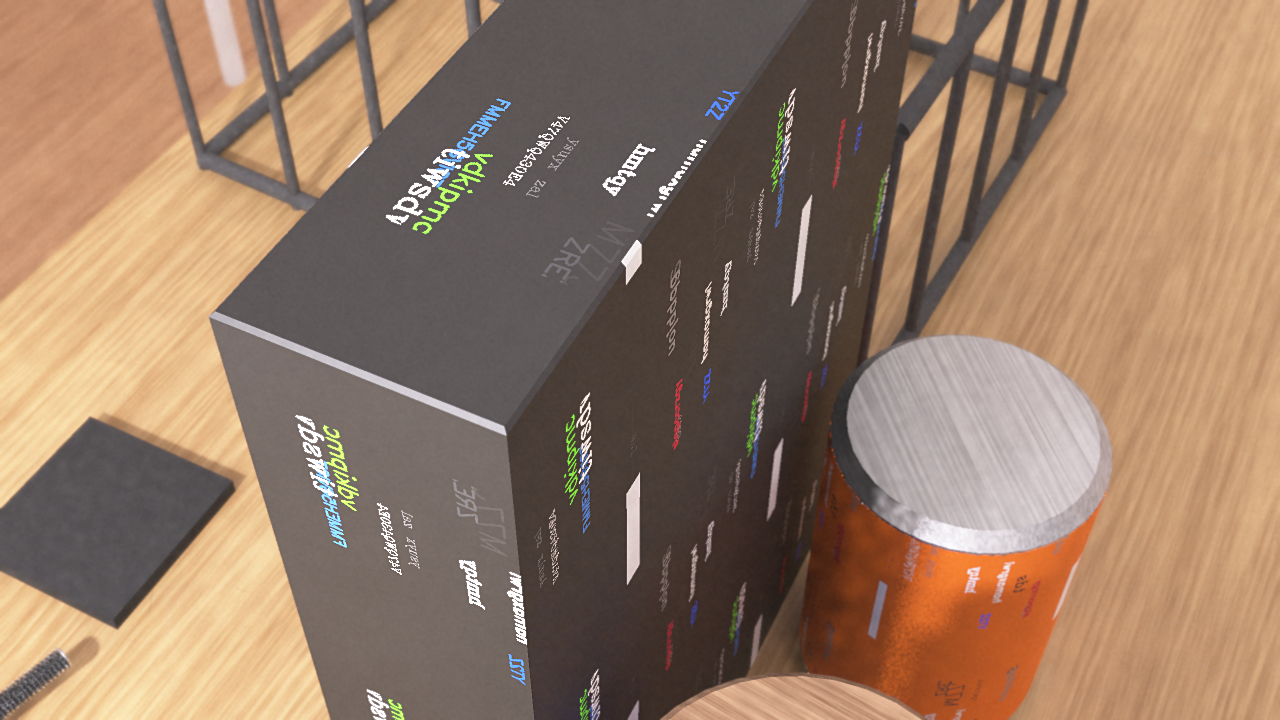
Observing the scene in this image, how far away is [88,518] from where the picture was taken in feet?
1.67

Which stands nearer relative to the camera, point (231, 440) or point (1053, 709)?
point (1053, 709)

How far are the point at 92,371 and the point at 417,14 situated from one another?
23.9 cm

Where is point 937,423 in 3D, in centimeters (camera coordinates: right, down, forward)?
(7.8, 1.7, 40.4)

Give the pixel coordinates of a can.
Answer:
(950, 523)

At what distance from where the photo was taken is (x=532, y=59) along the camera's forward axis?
0.27 metres

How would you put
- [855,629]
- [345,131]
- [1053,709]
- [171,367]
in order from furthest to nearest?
[345,131] → [171,367] → [1053,709] → [855,629]

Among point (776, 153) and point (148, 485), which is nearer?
point (776, 153)

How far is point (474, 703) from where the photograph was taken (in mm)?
284

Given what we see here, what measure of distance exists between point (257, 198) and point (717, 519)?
1.083 ft

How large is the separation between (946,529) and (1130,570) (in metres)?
0.15

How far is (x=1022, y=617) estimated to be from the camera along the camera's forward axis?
40.9cm

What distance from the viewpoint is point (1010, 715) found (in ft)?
1.52

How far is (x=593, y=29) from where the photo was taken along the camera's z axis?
0.908 ft

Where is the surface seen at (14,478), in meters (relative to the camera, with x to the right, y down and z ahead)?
(-0.215, 0.041, 0.528)

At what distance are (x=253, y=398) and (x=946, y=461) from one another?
209mm

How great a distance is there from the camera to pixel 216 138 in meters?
0.63

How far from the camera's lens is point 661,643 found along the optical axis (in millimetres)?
351
